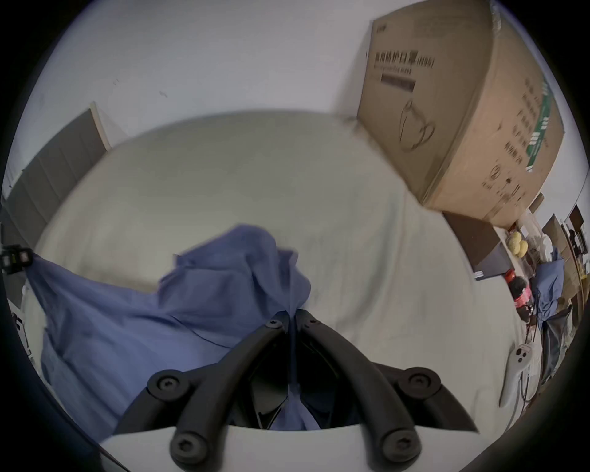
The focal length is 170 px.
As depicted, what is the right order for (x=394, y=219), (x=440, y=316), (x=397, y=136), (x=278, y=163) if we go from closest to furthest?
(x=440, y=316) → (x=394, y=219) → (x=278, y=163) → (x=397, y=136)

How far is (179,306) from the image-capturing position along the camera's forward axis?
0.144 meters

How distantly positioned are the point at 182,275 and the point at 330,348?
17.1 centimetres

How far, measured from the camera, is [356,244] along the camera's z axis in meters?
0.221

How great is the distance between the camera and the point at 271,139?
15.71 inches

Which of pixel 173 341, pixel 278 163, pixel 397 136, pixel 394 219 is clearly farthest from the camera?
pixel 397 136

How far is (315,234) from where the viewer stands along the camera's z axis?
0.226m

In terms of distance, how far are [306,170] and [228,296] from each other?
10.23 inches

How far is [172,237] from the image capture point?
0.687 feet

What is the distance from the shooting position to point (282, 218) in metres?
0.240

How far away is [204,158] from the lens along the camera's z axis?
340 millimetres

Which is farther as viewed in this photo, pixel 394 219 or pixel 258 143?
pixel 258 143

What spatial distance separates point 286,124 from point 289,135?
0.104m

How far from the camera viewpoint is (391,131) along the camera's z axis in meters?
0.376

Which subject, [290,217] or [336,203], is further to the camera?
[336,203]

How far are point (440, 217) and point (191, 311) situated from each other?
1.431 feet

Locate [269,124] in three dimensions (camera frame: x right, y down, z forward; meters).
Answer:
(-0.081, -0.354, 0.479)

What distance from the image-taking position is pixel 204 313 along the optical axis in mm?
146

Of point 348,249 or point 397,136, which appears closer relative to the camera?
point 348,249

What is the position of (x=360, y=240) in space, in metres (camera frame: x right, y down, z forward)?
(0.088, 0.005, 0.225)

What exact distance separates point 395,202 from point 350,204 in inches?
3.85

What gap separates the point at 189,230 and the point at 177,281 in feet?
0.279

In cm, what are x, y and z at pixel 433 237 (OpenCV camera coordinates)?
(23.5, 0.3, 23.8)
